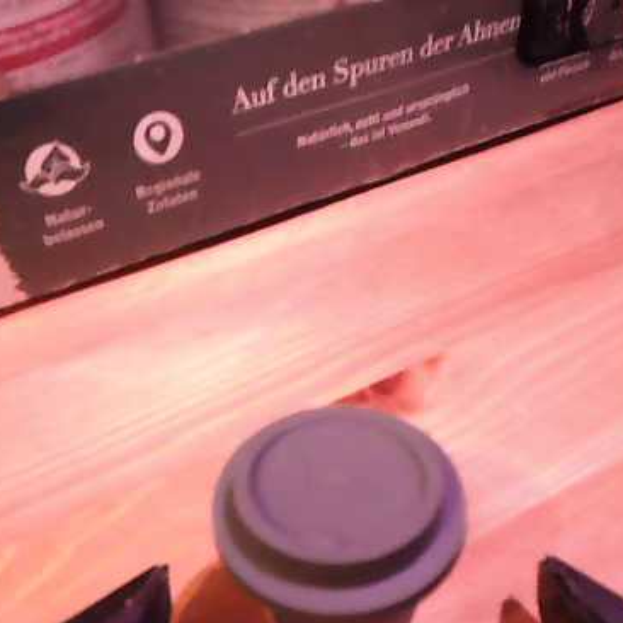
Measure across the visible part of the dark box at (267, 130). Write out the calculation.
Actual size ≈ 4.8 cm
Opposite edges: (243, 37), (289, 210)
Size in the image = √((289 − 243)² + (210 − 37)²) = 179 px
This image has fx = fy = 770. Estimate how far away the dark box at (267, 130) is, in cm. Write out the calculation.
Distance = focal length × actual size ÷ size in the image = 770 × 4.8 ÷ 179 = 20.6 cm
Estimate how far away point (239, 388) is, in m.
0.17
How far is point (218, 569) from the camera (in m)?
0.14
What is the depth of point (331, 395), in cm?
17.2
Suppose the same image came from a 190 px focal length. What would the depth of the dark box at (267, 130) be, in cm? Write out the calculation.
Distance = focal length × actual size ÷ size in the image = 190 × 4.8 ÷ 179 = 5.1 cm
